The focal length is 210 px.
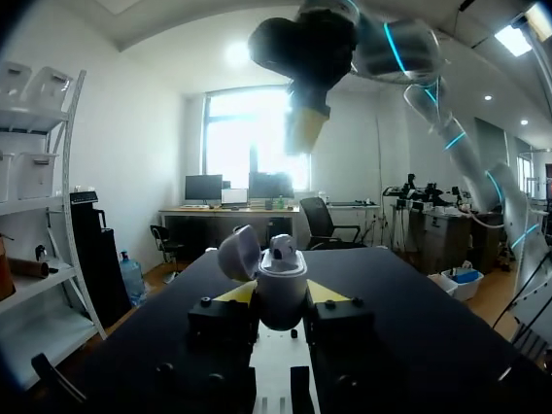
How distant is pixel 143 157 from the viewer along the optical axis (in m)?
2.027

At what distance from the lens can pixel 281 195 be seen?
256.9 cm

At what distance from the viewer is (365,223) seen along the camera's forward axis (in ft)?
8.218

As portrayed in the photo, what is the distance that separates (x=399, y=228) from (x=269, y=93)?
2743mm

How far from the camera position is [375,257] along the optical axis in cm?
61.5

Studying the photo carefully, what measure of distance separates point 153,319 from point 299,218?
215.4 cm

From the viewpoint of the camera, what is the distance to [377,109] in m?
2.776

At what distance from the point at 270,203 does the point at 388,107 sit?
8.206ft

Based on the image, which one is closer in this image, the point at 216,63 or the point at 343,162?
the point at 216,63

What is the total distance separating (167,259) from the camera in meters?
2.455

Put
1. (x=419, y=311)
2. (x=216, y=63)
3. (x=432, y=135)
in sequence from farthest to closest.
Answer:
(x=432, y=135), (x=216, y=63), (x=419, y=311)

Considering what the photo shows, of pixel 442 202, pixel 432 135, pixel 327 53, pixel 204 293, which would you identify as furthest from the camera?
pixel 432 135

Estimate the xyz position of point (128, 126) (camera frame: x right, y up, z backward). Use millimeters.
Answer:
(-1621, 870, -1690)

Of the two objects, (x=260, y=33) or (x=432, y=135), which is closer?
(x=260, y=33)

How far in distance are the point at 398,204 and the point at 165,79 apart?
3509mm

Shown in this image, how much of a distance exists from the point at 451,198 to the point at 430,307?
2730 millimetres

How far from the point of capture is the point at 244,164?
306.3 centimetres

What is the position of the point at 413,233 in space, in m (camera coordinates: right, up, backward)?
(1.516, -0.301, -1.882)

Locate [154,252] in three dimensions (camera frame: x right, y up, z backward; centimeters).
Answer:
(-155.1, -57.6, -222.8)

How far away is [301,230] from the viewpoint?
2408 mm

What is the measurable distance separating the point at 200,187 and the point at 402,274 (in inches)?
106.65

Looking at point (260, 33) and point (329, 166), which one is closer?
point (260, 33)

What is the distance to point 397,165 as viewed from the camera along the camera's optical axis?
2746 millimetres
